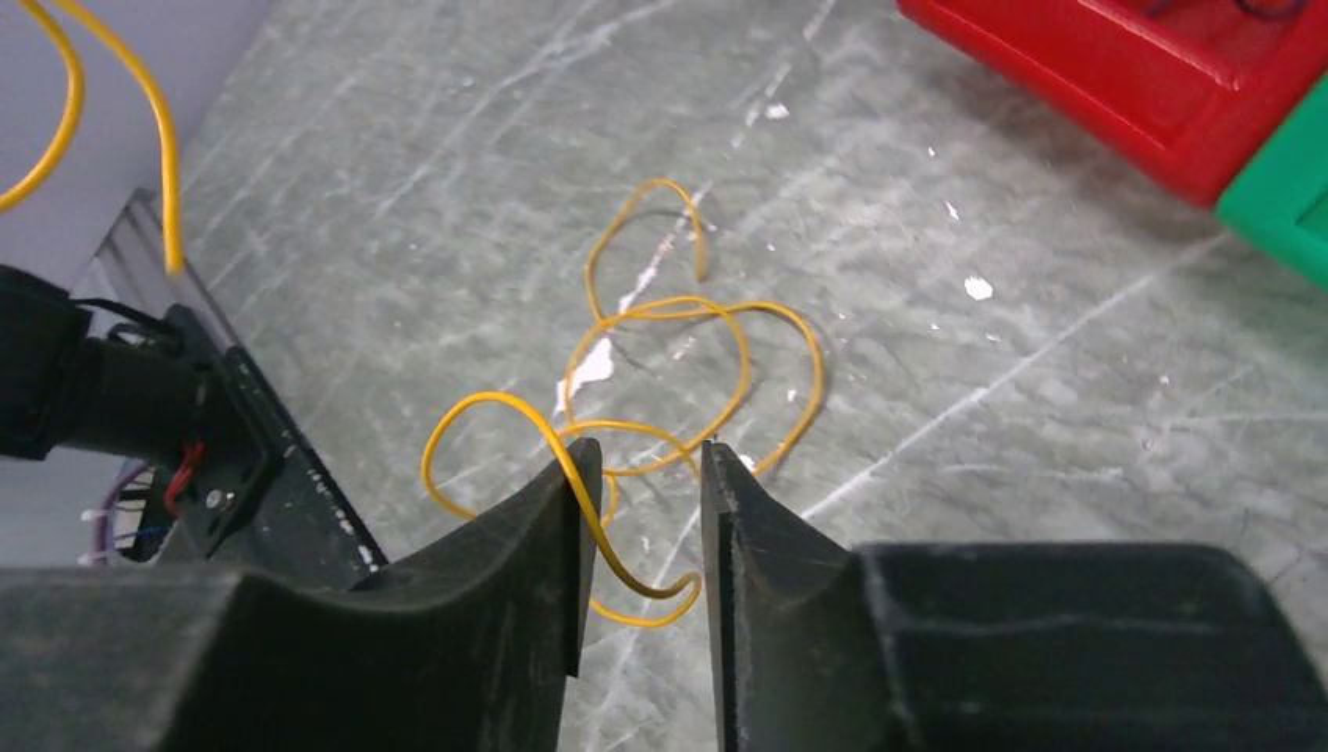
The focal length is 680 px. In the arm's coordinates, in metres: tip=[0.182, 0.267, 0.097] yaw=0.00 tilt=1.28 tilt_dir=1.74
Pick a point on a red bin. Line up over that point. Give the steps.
Red bin: at (1178, 74)
Going straight down, the gripper lands at: (791, 515)
Offset right in the picture: about 0.120 m
Offset up in the picture: about 0.089 m
Picture right, in the arm's axes = (cos(yaw), sin(yaw)) = (cos(0.00), sin(0.00)) = (1.000, 0.000)
Picture up, in the arm's axes = (-sin(yaw), cos(yaw)) = (0.000, 1.000)
Move = offset right * picture right + offset up * picture up = 0.120 * (1.000, 0.000) + 0.089 * (0.000, 1.000) = (0.120, 0.089) m
Target = tip + move = (0.182, 0.267) + (0.120, 0.089) = (0.302, 0.356) m
Length of the move = sqrt(0.120^2 + 0.089^2) = 0.149 m
Lined up before the move (within 0.02 m)? 0.149 >= 0.02, so no
